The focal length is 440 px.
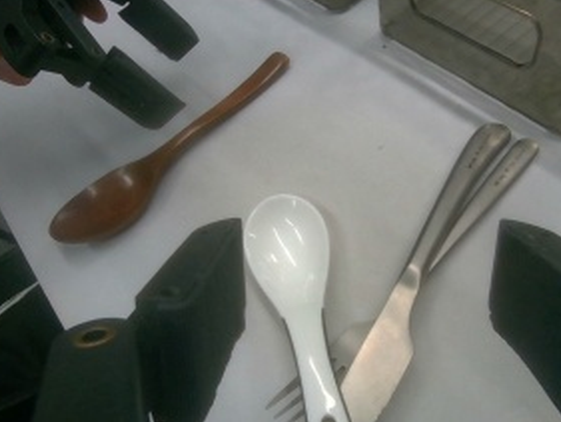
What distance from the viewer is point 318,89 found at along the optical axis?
0.29 m

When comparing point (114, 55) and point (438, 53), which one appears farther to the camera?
point (438, 53)

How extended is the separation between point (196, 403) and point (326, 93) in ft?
0.79

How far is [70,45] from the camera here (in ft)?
0.66

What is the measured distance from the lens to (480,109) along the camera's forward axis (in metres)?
0.25

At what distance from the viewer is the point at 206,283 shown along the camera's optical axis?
0.248 feet

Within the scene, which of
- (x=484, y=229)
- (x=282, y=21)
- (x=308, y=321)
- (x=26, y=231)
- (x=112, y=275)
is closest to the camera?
(x=308, y=321)

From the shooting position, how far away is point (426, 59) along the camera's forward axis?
27.3cm

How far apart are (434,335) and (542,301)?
12.2cm

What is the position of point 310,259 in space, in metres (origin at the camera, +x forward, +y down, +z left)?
(0.212, 0.023, -0.015)

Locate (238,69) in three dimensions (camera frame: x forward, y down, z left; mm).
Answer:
(314, -100, 29)

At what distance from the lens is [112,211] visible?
0.26 m

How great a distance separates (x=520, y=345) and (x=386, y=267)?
0.421 ft

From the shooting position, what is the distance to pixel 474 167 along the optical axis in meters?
0.22

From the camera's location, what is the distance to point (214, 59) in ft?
1.07

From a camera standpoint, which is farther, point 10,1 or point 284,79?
point 284,79

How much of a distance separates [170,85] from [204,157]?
0.08 metres

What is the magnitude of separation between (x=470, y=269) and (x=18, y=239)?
10.35 inches

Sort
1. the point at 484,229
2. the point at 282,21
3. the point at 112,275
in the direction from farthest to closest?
the point at 282,21
the point at 112,275
the point at 484,229

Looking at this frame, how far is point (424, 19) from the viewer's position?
25.1 cm

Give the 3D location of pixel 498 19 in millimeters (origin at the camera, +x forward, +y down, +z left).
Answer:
(254, -118, -133)

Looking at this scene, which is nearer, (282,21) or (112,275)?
(112,275)

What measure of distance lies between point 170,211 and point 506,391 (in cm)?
19.8
